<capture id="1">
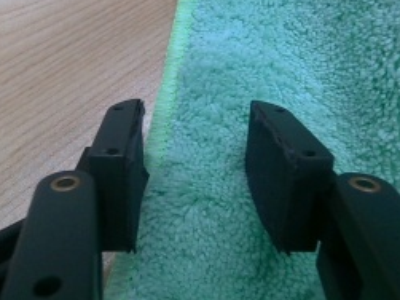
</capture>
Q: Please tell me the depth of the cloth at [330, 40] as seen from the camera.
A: Approximately 12 cm.
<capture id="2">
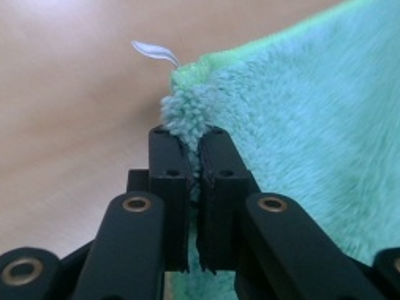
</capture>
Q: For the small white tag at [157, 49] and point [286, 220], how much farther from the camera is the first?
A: Approximately 9 cm.
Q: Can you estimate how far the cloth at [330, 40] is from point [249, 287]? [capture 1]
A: Approximately 9 cm.
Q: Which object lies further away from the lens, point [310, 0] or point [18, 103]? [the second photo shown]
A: Point [310, 0].
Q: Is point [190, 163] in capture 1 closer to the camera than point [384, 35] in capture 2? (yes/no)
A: Yes.
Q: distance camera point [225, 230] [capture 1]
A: Approximately 9 cm.
